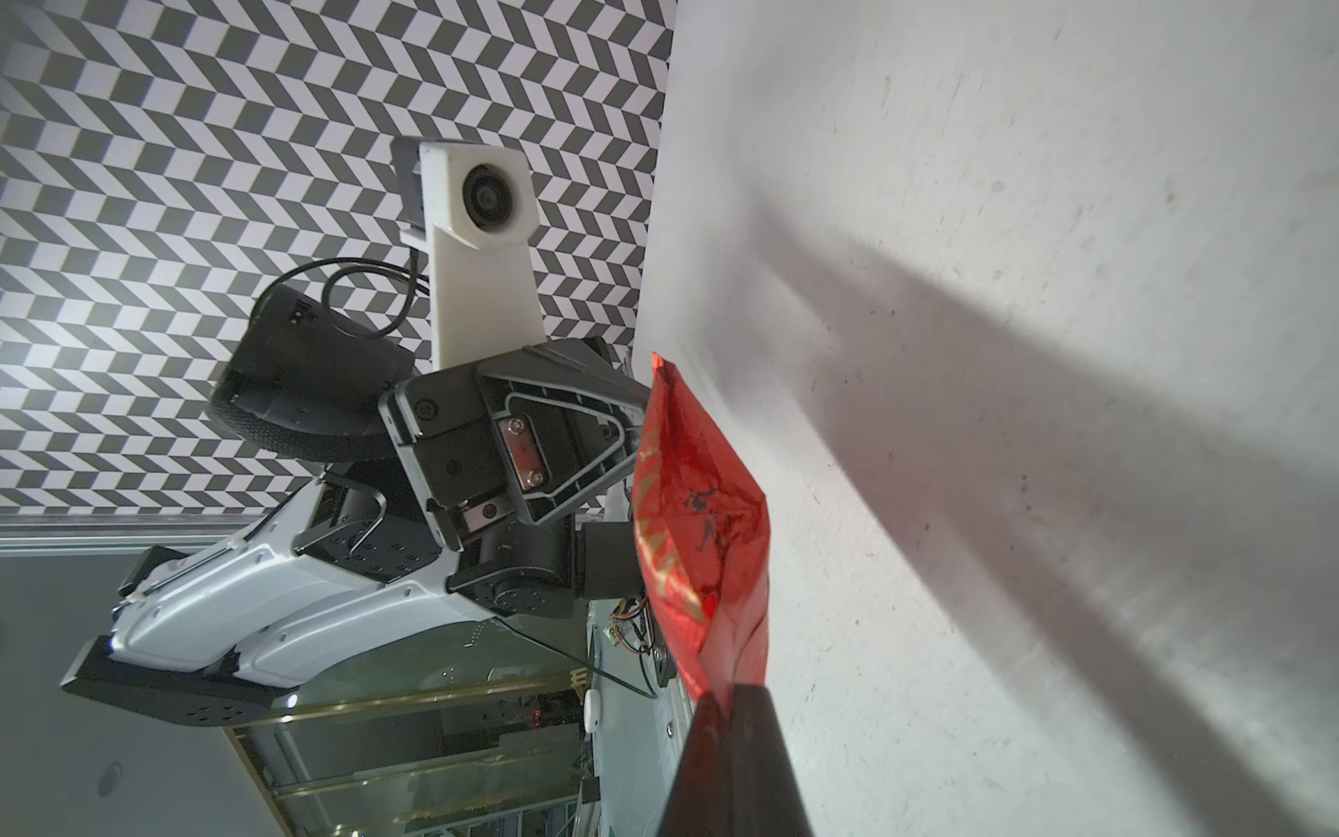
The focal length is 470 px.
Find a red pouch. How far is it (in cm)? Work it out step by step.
Position in the image: (699, 503)
Edge pixels: (636, 539), (768, 523)
Span in the image = sqrt((768 - 636)^2 + (539 - 523)^2) = 133 px
Actual span: about 3.2 cm
Distance = focal length * actual span / span in the image = 470 * 3.2 / 133 = 11.3 cm
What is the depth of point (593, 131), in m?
0.476
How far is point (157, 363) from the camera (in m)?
0.486
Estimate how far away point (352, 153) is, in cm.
43.3
